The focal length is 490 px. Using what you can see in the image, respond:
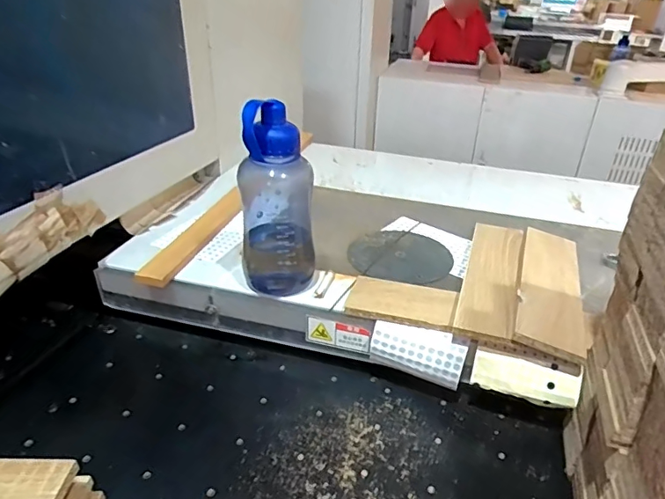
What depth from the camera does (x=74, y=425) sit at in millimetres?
670

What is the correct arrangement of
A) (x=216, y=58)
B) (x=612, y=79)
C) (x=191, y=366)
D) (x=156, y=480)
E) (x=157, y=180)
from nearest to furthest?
(x=156, y=480) → (x=191, y=366) → (x=157, y=180) → (x=216, y=58) → (x=612, y=79)

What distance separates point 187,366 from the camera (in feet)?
2.500

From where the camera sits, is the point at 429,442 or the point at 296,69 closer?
the point at 429,442

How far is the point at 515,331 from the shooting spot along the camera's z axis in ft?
1.978

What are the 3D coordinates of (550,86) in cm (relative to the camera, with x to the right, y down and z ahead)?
(104.6, -77.4, 234.3)

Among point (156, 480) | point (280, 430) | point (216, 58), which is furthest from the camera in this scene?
point (216, 58)

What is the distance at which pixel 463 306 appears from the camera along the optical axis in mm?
667

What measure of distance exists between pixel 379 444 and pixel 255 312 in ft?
0.896

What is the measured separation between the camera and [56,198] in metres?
0.750

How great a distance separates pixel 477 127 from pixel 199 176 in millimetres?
1625

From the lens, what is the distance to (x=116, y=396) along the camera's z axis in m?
0.714

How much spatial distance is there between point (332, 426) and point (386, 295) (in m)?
0.202

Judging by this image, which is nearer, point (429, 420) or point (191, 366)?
point (429, 420)

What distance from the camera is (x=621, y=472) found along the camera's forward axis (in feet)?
1.443

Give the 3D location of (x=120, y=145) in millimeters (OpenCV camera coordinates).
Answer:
(-572, -276, 1385)

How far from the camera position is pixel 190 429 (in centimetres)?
64.6

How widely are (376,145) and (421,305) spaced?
193.7cm

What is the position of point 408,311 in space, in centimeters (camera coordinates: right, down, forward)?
(11.0, 9.0, 69.1)

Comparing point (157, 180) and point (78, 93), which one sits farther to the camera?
point (78, 93)

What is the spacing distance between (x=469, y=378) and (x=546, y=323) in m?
0.127

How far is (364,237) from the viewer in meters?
0.901

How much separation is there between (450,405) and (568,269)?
0.963ft
